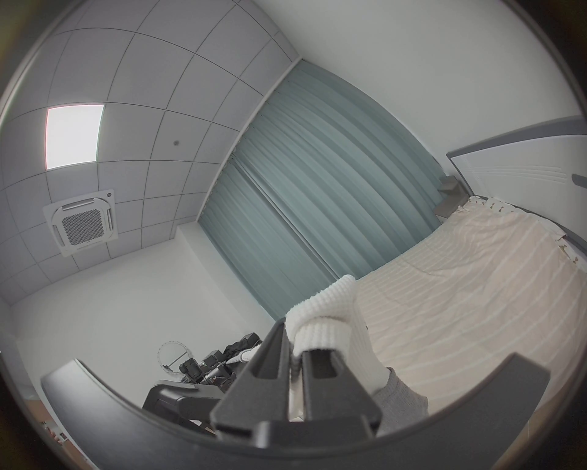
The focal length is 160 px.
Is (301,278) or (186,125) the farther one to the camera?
(301,278)

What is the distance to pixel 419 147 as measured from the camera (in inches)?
47.90

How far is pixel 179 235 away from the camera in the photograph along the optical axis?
8.850ft

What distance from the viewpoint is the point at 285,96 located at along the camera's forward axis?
64.53 inches

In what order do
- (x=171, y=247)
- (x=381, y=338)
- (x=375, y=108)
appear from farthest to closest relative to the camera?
1. (x=171, y=247)
2. (x=375, y=108)
3. (x=381, y=338)

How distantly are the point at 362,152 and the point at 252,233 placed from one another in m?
1.865

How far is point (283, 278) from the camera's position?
238.1 centimetres

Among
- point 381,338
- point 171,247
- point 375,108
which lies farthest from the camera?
point 171,247

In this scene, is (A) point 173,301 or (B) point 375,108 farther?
(A) point 173,301

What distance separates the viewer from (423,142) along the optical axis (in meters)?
1.131

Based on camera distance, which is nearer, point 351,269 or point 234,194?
point 351,269

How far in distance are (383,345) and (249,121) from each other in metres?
2.752

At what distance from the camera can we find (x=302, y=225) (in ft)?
6.562

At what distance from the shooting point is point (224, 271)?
9.054 ft

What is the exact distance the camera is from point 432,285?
2.359ft

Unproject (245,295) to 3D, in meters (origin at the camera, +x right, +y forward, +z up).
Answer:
(-0.861, 2.715, -1.089)

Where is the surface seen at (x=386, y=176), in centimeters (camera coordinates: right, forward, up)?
(98.5, 144.6, 61.9)

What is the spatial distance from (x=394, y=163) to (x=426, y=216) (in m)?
0.652

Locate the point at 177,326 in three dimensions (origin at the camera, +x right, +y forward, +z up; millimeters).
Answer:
(-1816, 1936, -1428)

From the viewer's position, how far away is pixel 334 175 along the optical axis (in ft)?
5.497

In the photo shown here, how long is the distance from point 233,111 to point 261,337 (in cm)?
338.9

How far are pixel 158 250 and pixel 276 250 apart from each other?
2.333 meters

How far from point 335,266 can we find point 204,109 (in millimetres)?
2443
